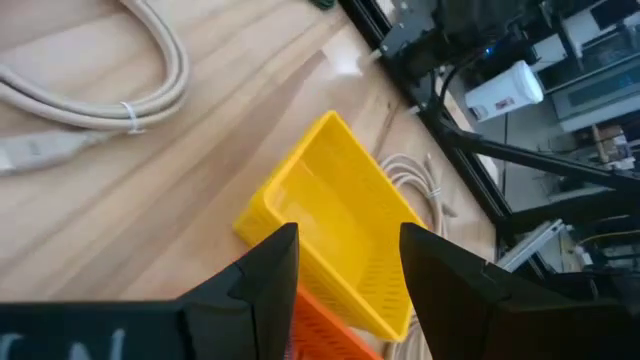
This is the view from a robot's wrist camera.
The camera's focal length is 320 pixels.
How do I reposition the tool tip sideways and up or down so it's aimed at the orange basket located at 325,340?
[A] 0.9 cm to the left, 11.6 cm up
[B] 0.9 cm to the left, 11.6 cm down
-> B
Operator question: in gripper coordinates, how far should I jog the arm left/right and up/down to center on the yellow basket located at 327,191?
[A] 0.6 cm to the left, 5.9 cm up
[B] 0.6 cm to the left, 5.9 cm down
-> B
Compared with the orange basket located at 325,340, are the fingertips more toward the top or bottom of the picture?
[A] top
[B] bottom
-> A
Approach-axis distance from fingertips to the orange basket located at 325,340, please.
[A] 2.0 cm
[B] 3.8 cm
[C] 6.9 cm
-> C
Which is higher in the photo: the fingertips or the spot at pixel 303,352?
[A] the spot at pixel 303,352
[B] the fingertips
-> B
